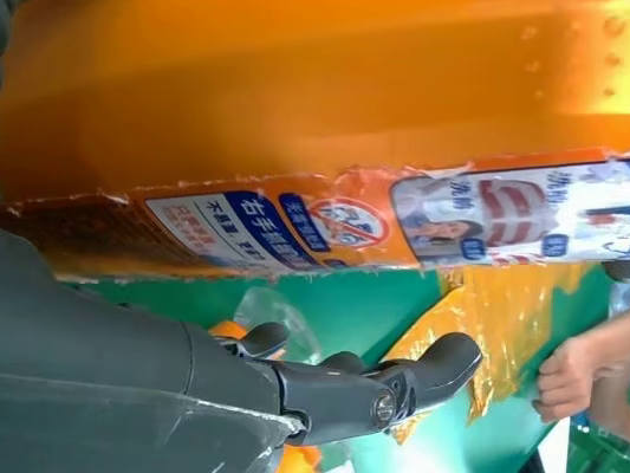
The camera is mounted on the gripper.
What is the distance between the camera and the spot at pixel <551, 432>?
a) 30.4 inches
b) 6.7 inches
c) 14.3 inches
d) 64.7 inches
a
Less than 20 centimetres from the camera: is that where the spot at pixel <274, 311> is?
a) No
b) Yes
a
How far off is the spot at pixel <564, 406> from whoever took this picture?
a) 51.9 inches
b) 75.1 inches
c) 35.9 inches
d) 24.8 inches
d
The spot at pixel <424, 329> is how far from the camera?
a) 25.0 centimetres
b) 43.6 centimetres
b
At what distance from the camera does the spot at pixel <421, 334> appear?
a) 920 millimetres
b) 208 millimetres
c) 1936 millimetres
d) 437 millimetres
d
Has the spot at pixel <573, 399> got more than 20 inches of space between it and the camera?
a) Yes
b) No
a
